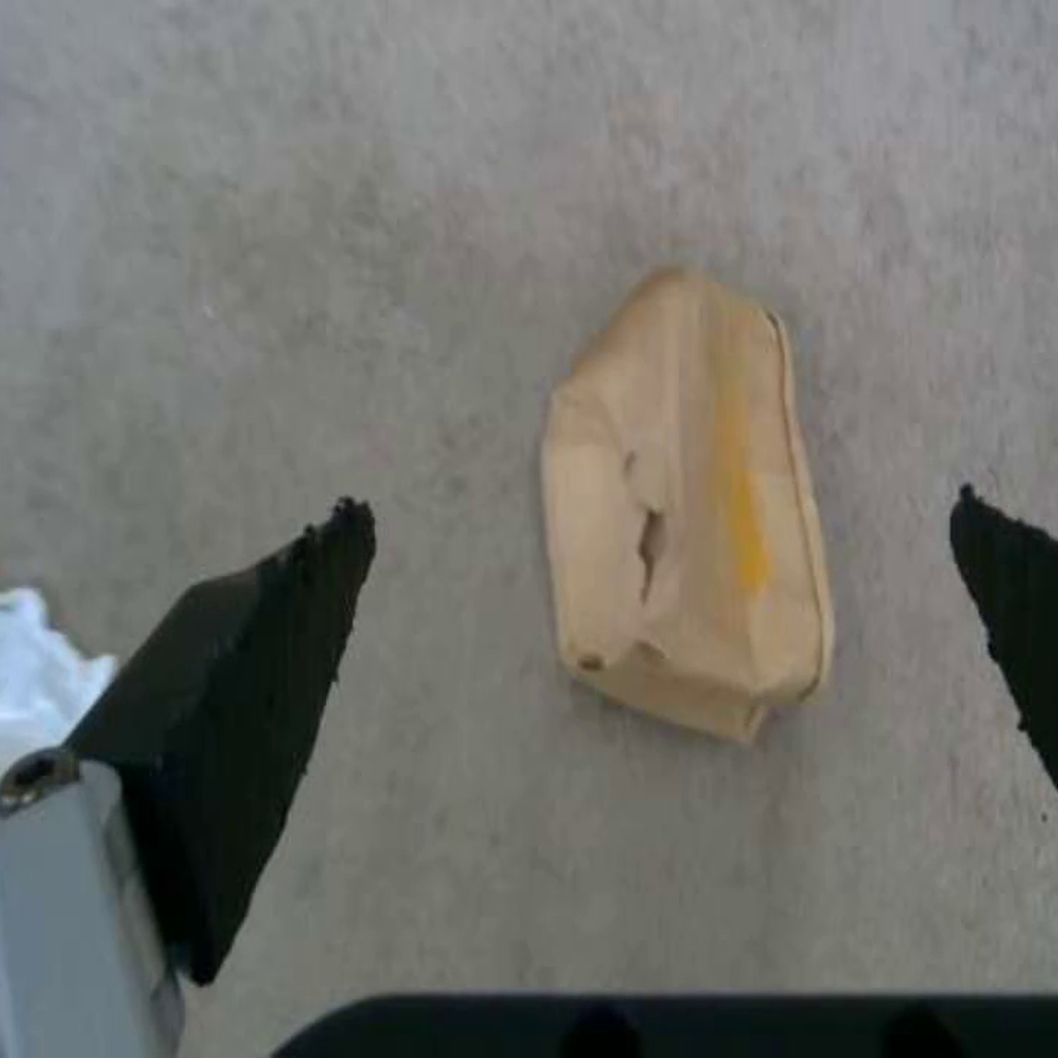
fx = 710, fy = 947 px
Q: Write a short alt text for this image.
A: Torn tan bag between gripper jaws
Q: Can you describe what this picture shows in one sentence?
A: A crumpled tan bag with a tear and a yellow streak lies on a gray surface between the black jaws of a gripper, with part of something white at the left edge.
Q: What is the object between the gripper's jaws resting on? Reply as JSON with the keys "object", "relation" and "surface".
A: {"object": "crumpled tan bag", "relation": "on", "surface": "gray carpet-like surface"}
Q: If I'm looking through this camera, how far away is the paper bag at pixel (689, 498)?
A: 306 millimetres.
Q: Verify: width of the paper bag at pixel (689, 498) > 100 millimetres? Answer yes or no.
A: Yes.
